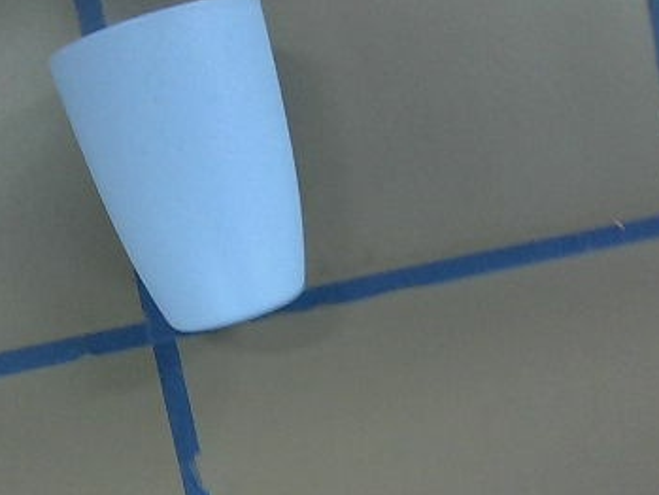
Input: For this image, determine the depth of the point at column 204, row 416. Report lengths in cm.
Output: Its depth is about 35.5cm.
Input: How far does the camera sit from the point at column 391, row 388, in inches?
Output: Close to 14.7in.
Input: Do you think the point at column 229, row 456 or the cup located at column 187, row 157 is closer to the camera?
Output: Closer: the cup located at column 187, row 157
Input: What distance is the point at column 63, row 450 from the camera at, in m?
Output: I'd say 0.342m.
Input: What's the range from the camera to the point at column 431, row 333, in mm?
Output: Roughly 377mm from the viewpoint.
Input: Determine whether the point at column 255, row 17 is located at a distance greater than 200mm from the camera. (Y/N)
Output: Y.
